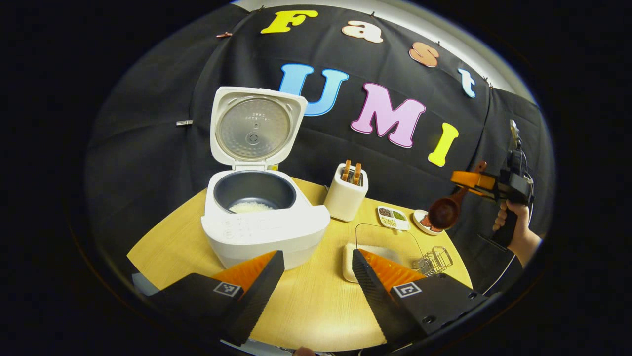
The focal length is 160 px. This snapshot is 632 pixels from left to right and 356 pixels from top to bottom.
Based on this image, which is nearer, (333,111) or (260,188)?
(260,188)

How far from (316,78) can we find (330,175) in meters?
0.564

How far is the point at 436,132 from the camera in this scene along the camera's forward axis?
642 mm

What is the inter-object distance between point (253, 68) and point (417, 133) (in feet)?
3.070

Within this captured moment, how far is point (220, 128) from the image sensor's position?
322mm

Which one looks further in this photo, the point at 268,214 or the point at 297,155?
the point at 297,155

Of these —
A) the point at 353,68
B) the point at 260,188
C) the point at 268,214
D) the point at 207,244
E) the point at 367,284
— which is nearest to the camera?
the point at 367,284

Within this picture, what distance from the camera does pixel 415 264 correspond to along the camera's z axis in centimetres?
39.5

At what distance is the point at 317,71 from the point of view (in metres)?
0.580

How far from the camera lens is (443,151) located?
68.3cm

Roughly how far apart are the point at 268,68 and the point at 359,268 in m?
0.909

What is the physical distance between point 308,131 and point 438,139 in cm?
72.1

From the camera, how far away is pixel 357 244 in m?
0.463

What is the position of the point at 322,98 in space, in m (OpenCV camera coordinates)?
(0.031, -0.439, 0.646)

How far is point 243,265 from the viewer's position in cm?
10.5

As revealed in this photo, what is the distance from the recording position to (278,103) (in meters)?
0.342

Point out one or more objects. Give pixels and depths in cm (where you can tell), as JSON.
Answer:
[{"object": "table", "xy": [316, 301]}, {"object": "rice cooker", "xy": [261, 222], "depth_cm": 22.4}]

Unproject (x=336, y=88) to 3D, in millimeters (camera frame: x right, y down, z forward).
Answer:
(98, -493, 616)
